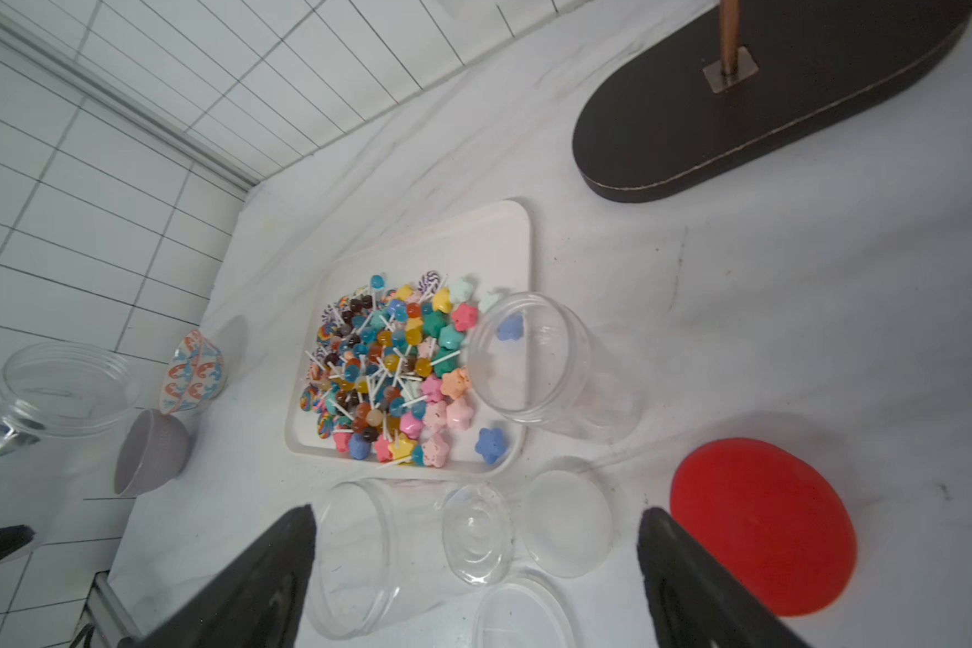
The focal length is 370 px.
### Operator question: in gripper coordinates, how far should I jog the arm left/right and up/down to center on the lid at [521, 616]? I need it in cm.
right 2.8; down 17.4

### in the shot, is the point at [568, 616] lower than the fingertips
yes

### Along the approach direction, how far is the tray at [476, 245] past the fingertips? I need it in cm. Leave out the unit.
28.6

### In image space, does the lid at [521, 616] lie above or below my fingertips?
below

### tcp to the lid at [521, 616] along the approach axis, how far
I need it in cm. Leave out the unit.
6.8

